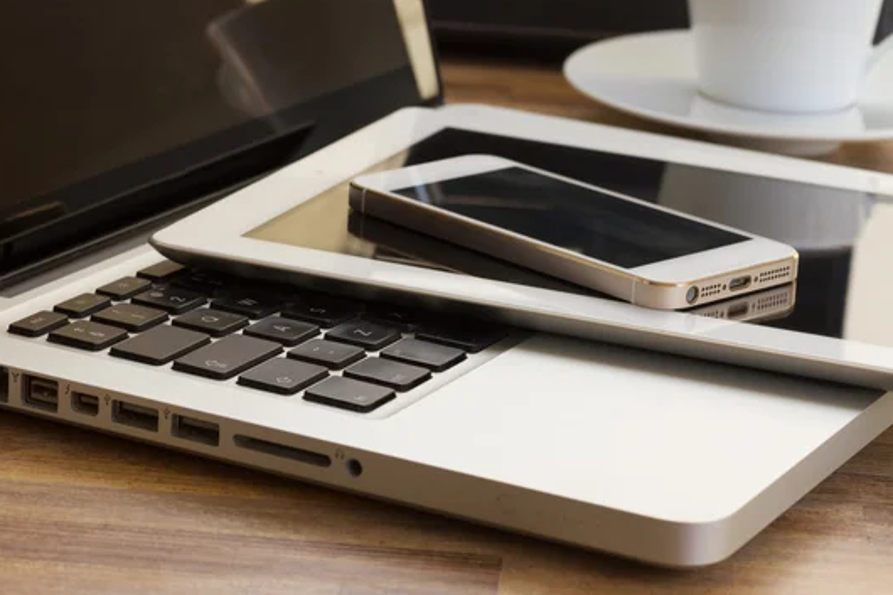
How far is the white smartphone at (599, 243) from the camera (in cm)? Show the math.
Edge pixels: (376, 172), (761, 291)
Real size across the view: about 11.0 cm
Apparent size = sqrt((761 - 376)^2 + (291 - 172)^2) = 403 px
Focal length: about 2830 px
Distance from the camera = focal length * real size / apparent size = 2830 * 11.0 / 403 = 77.2 cm
